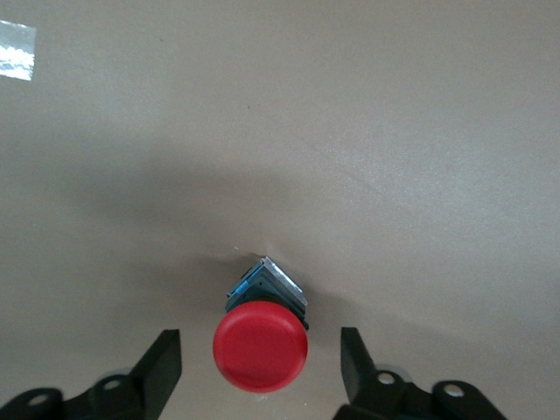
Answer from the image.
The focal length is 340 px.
**What's the depth to the red button?**
approx. 13.5 cm

**how far away is point x=319, y=94 from the camera in this shot**
approx. 19.7 cm

